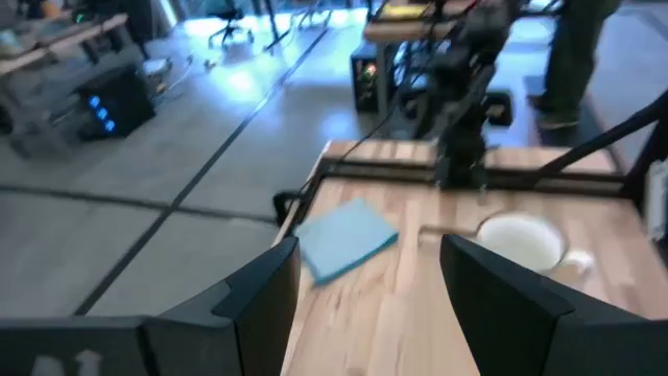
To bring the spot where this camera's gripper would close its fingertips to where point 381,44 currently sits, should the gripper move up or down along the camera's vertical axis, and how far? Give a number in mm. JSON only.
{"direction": "up", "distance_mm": 939}

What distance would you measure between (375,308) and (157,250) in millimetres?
1865

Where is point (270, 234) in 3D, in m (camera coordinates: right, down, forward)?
(-0.406, 0.260, 2.066)

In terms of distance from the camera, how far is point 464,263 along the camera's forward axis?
0.088 meters

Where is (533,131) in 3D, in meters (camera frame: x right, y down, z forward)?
(1.464, -0.452, 2.503)

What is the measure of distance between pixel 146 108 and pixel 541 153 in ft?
11.877

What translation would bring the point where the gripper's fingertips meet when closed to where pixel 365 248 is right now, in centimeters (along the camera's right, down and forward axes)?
(5.3, 10.5, 64.0)

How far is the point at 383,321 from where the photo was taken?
62.6 cm

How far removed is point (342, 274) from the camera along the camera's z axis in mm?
717

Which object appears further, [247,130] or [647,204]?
[247,130]

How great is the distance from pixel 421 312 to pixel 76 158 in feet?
11.749

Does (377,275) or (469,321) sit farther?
(377,275)

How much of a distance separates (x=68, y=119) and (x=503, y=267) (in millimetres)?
4015

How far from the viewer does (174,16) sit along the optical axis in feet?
17.010

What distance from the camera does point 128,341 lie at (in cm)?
3.6

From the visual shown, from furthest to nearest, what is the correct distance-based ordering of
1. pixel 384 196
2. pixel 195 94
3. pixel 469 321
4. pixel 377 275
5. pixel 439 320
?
pixel 195 94 > pixel 384 196 > pixel 377 275 > pixel 439 320 > pixel 469 321

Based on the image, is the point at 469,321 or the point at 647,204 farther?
the point at 647,204

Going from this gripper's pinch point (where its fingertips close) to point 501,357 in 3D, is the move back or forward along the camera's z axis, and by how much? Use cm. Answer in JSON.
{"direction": "back", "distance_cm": 3.6}

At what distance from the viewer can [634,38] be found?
142.85 inches

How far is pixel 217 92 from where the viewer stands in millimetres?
3924

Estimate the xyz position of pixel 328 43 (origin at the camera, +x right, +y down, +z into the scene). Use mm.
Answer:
(-132, -2130, 4842)

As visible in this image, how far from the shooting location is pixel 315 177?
3.154 feet

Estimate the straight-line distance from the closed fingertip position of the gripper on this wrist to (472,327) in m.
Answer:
0.037

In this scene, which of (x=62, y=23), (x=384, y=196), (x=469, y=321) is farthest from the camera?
(x=62, y=23)

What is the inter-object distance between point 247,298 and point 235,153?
2.929 metres

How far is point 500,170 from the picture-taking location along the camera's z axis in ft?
2.899

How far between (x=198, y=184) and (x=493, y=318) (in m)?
2.729
